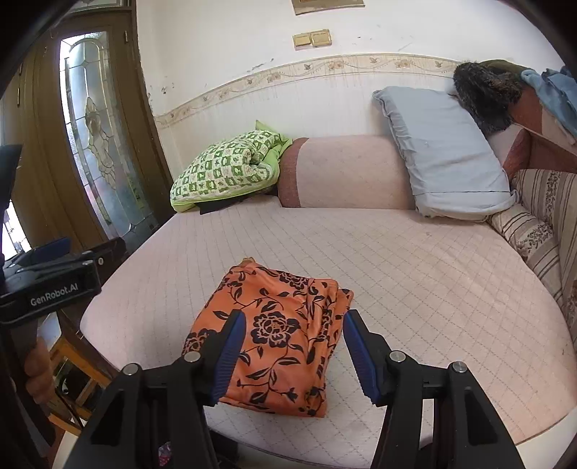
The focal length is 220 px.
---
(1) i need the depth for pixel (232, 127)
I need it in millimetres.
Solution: 1054
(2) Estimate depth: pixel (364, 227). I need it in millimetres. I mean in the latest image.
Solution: 623
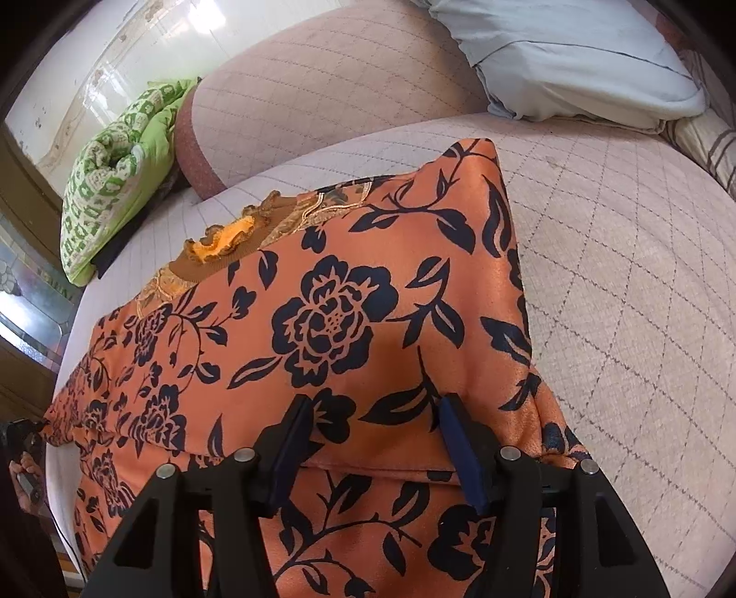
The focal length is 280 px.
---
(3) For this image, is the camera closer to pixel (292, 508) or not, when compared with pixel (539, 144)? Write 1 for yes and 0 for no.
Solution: 1
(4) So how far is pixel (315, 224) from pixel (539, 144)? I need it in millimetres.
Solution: 232
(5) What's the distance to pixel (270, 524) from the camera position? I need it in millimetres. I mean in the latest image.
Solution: 112
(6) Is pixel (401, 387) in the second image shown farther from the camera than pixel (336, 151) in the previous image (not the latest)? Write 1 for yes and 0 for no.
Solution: 0
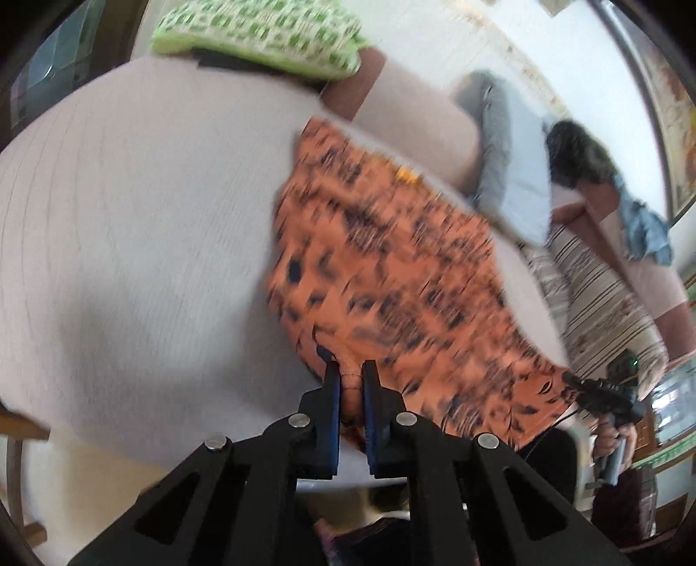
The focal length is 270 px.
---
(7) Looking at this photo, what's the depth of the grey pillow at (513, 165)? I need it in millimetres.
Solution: 595
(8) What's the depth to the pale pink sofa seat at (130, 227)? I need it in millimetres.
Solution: 184
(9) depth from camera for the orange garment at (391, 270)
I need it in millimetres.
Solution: 340
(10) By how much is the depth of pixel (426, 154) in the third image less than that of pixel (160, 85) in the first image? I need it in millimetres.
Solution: 288
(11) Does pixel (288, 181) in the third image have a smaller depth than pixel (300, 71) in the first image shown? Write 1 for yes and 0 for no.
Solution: 1
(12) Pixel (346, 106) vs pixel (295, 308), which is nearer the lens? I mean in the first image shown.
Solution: pixel (295, 308)
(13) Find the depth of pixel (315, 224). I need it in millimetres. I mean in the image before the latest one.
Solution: 203
